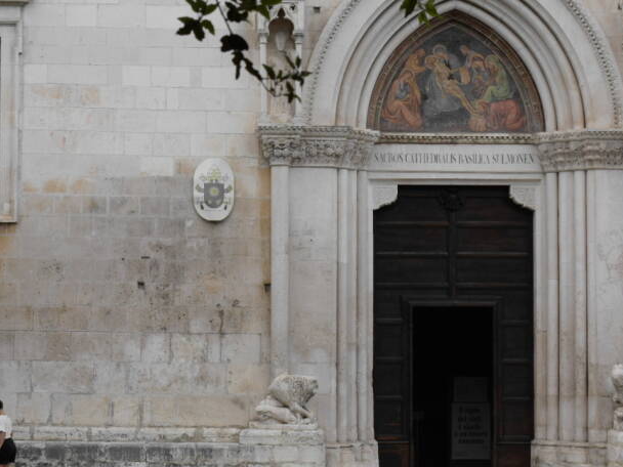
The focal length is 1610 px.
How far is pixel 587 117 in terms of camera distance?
2201cm

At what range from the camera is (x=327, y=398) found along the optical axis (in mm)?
21454

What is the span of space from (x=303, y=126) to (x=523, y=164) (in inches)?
128

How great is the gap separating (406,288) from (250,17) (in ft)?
14.4

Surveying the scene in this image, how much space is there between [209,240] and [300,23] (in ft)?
10.2

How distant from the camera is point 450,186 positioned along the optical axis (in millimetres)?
22529

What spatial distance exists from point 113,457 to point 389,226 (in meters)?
5.03

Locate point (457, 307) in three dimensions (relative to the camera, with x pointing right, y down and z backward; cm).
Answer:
(205, 105, -2274)

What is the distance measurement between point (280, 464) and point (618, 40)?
7.33 m

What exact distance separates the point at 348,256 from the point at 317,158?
1407 millimetres

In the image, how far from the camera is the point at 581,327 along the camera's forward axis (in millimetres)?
21813

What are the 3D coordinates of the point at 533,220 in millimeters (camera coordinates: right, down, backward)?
(3086, -177, -22599)

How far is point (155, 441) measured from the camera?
21.0 meters

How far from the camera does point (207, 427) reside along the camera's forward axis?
836 inches

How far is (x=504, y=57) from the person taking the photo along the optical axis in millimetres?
22604

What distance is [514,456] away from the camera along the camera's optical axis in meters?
22.3

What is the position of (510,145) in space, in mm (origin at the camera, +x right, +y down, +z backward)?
(2759, -1214, -22484)

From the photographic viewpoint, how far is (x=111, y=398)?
21.2 metres
